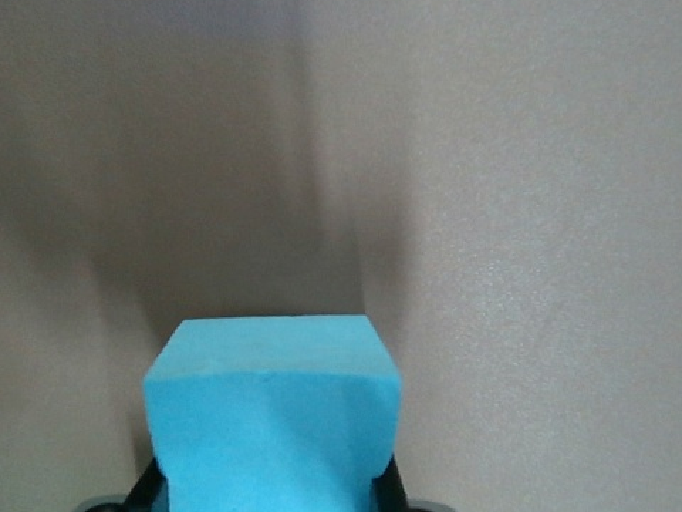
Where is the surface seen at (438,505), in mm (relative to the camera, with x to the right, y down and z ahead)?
(29, 74, 162)

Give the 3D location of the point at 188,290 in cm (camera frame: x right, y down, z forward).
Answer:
(-5.2, 1.2, 18.4)

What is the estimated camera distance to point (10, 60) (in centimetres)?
16.7

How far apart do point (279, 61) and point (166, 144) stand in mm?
43

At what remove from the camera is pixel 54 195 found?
6.98 inches

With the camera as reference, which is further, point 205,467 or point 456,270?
point 456,270

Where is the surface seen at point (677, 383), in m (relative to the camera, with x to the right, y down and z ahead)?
(0.111, 0.042, 0.185)

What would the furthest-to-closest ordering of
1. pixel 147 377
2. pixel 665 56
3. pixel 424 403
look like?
pixel 424 403
pixel 665 56
pixel 147 377

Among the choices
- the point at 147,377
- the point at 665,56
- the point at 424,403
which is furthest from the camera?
the point at 424,403

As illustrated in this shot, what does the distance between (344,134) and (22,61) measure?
0.336 feet

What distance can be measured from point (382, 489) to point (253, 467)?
0.032m

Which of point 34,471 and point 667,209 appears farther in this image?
point 34,471

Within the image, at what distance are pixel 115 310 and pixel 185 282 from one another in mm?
28

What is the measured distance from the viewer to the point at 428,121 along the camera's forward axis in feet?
0.548

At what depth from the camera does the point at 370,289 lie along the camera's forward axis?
0.182 meters

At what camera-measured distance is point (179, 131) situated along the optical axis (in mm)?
171

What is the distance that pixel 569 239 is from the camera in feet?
0.572

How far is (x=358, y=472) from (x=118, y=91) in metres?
0.132

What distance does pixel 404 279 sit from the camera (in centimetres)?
18.0

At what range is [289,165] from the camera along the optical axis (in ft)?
0.565

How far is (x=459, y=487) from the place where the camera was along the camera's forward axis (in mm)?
200

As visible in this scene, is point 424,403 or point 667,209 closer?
point 667,209

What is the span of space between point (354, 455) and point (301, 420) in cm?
1.6
